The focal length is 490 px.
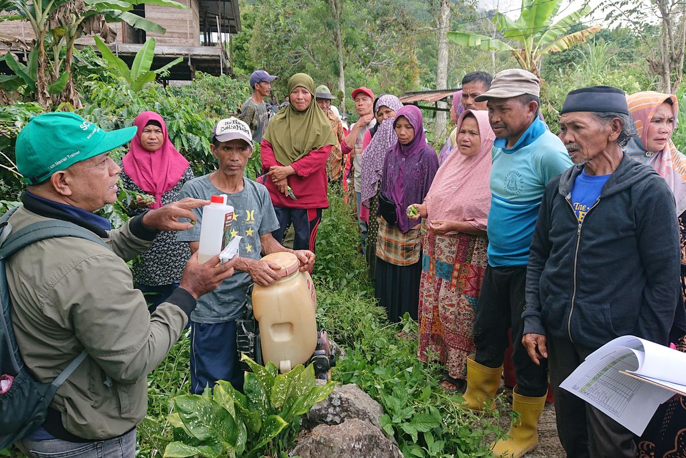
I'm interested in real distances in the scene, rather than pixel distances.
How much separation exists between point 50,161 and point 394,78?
2068cm

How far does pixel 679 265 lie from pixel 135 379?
78.4 inches

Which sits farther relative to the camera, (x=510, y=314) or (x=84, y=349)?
(x=510, y=314)

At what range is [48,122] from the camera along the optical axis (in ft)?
4.79

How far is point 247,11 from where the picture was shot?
24.5 m

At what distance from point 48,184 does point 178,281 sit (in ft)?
6.99

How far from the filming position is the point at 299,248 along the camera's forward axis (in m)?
4.55

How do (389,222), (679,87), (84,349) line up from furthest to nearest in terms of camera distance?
(679,87), (389,222), (84,349)

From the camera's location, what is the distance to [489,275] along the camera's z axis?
2.80 meters

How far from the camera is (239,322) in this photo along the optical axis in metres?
2.42

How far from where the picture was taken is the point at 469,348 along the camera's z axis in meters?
3.20

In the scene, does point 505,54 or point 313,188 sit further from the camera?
point 505,54

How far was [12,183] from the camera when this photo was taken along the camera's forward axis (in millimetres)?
3170

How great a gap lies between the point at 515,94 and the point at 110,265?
2092 mm

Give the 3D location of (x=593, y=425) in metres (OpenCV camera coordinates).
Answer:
(1.02, 0.80, 1.99)

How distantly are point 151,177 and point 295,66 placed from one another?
57.1 ft

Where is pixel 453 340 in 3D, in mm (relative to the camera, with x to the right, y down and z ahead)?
(735, 742, 3234)

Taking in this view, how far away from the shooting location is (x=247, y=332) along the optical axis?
2379mm

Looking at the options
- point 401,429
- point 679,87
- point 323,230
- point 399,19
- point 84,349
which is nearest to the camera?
point 84,349

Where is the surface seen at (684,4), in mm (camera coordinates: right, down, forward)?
(6647, -4367, 9477)

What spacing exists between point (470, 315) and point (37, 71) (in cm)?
462

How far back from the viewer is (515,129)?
259 centimetres
